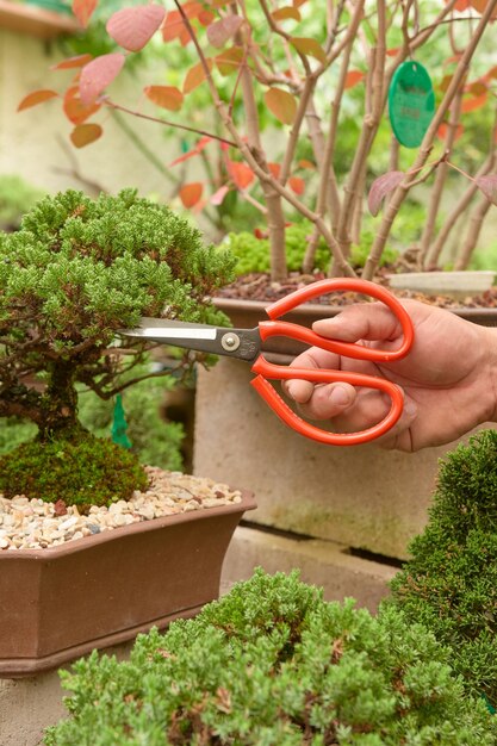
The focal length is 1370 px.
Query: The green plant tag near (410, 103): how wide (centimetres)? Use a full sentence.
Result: Edge to edge, the green plant tag near (410, 103) spans 3.6 cm.
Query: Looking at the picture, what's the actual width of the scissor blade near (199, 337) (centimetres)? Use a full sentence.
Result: The true width of the scissor blade near (199, 337) is 1.6 cm.
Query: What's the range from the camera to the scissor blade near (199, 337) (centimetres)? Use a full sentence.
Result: From the lens, the scissor blade near (199, 337) is about 86.0 cm away.
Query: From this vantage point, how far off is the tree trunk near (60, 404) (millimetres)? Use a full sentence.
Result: The tree trunk near (60, 404) lies at roughly 966 mm from the camera.
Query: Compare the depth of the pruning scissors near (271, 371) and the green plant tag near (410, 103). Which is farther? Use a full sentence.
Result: Of the pair the pruning scissors near (271, 371) and the green plant tag near (410, 103), the one farther out is the green plant tag.
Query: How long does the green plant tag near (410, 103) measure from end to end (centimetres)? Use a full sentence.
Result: The overall length of the green plant tag near (410, 103) works out to 6.9 cm.
